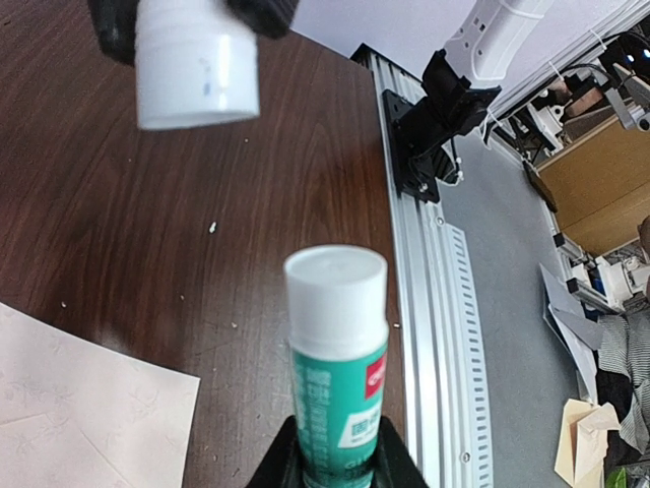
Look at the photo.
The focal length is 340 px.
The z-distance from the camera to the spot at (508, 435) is 33.2 cm.
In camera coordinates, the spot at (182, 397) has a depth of 18.8 cm.
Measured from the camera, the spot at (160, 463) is 16.2 cm away.
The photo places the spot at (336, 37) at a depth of 51.1 cm.
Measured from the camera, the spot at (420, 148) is 42.3 cm away.
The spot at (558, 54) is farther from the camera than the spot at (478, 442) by 17.9 cm.
